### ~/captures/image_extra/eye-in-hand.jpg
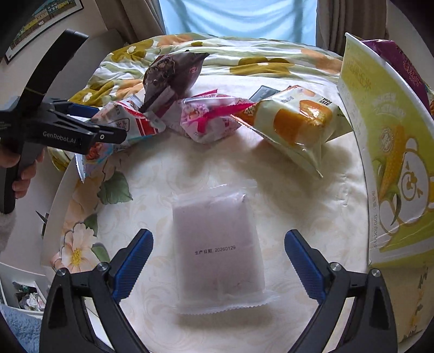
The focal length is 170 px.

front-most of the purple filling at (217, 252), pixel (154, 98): the purple filling at (217, 252)
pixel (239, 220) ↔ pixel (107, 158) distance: 9 inches
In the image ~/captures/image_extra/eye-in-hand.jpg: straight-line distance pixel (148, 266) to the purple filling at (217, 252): 3 inches
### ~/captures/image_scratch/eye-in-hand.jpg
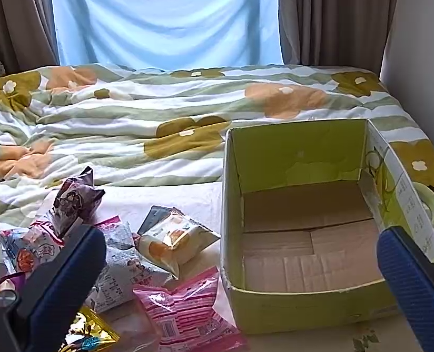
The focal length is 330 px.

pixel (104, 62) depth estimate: 63 inches
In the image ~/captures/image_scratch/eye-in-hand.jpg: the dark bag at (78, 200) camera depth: 19 inches
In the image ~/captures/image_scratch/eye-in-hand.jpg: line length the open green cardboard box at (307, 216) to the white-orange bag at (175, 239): 8 inches
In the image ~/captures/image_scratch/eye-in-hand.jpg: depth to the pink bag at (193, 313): 14 inches
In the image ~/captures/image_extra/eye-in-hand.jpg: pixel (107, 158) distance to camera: 8 inches
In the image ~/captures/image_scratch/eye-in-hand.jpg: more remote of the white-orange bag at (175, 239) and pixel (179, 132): pixel (179, 132)
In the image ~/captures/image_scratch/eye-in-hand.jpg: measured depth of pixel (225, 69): 54 inches
